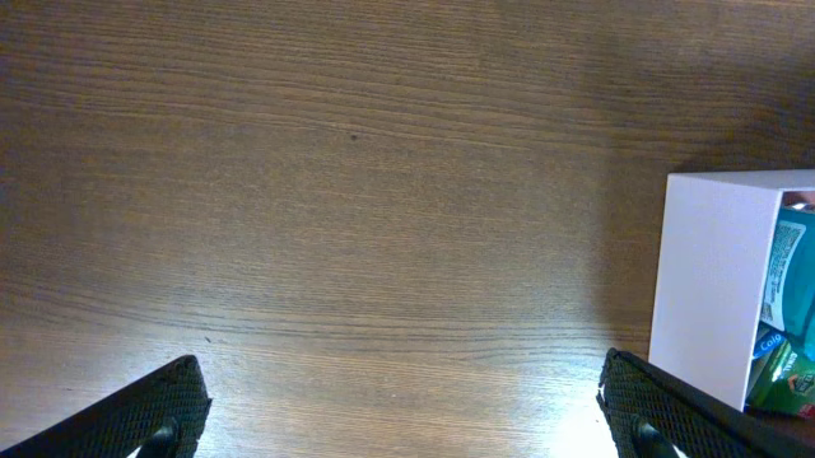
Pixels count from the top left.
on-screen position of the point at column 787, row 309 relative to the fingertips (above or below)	above
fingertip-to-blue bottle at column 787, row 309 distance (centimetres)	22.9
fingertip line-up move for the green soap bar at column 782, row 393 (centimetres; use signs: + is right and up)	[+27.4, -16.8]
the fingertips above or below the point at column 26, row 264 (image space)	below
